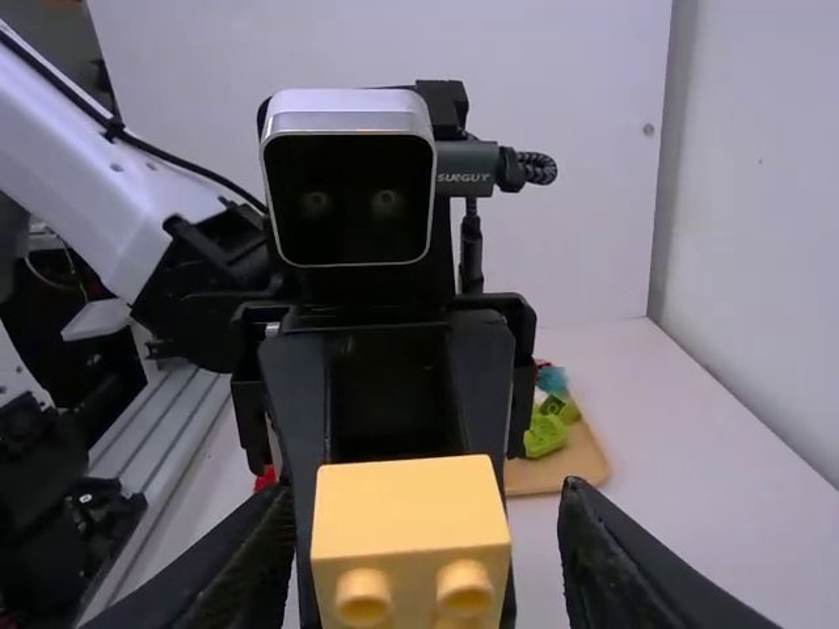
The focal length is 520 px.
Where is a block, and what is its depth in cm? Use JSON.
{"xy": [409, 518], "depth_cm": 8.2}
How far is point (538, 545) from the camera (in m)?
0.463
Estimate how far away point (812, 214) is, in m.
0.518
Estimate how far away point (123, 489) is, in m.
0.522
